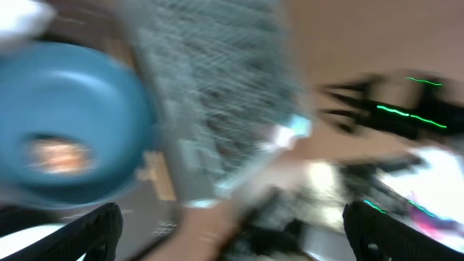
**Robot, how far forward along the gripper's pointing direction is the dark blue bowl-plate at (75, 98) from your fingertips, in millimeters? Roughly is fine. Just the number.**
241

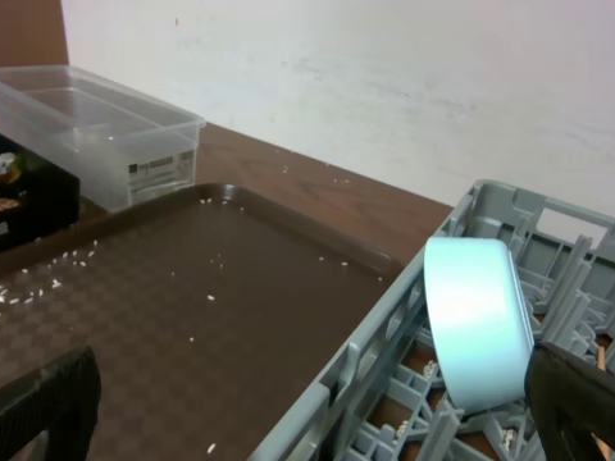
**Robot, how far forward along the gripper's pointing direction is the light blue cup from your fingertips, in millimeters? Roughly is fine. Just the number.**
119

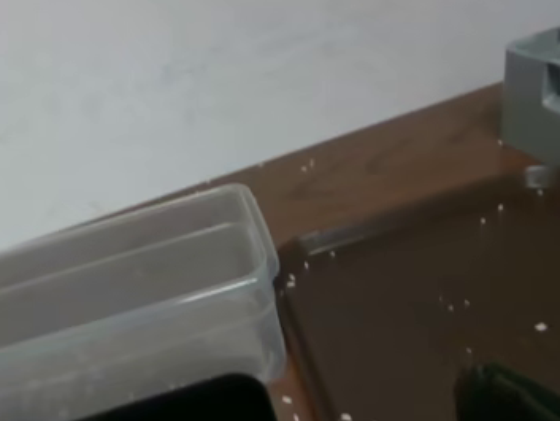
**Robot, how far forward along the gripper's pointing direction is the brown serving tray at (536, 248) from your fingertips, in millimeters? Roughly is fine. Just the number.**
275

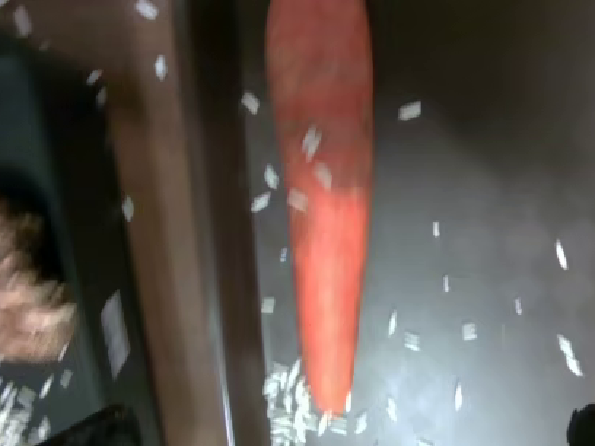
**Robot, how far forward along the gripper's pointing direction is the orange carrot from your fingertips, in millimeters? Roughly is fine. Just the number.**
60

